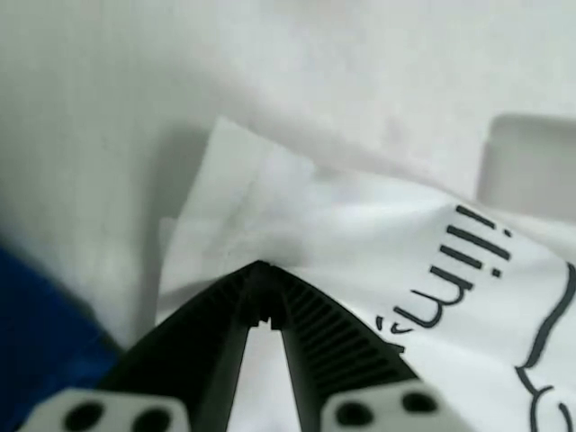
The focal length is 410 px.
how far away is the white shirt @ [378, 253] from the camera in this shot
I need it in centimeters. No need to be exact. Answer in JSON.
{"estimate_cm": 14}

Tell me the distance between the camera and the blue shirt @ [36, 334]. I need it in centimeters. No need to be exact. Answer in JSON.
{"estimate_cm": 13}

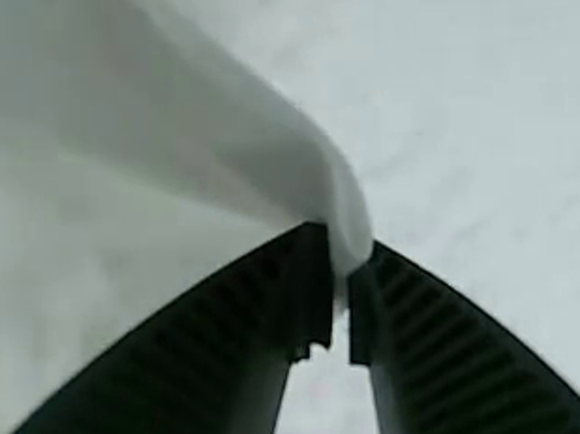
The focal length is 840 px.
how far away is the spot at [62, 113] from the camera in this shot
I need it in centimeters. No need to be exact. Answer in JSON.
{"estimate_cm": 19}

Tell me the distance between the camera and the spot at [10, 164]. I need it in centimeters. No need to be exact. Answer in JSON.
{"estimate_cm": 19}

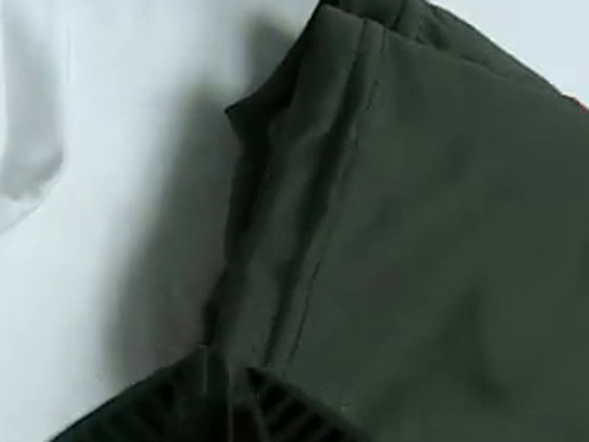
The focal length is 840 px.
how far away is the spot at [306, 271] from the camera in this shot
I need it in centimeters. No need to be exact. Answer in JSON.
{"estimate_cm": 21}

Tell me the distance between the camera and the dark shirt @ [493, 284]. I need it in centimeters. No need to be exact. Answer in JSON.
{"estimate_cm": 23}

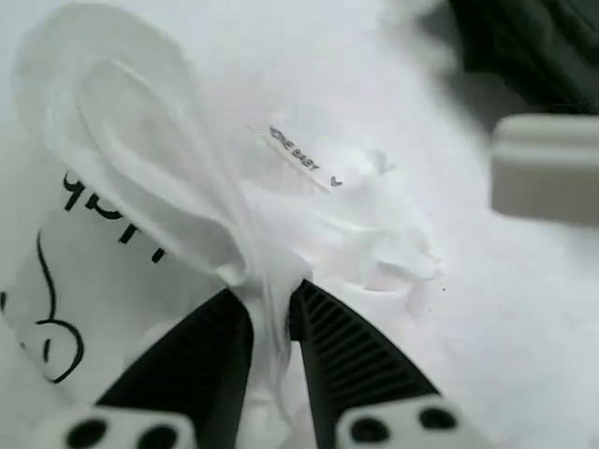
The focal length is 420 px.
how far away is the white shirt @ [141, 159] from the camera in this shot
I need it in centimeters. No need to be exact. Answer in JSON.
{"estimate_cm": 15}

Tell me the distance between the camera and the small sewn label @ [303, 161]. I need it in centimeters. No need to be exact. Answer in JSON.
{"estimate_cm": 20}

